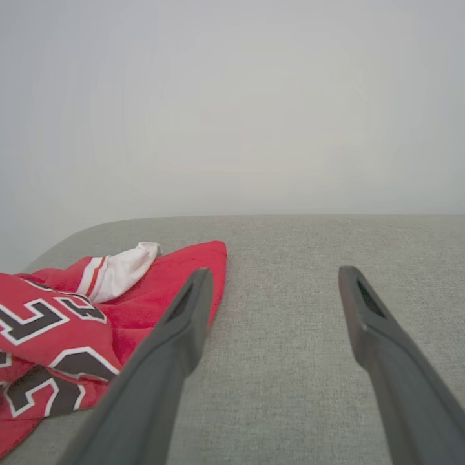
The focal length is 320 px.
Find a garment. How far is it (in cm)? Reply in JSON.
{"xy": [8, 357], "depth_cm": 17.5}
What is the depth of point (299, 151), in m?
0.57
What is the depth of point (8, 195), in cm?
61.6
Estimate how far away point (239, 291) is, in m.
0.31
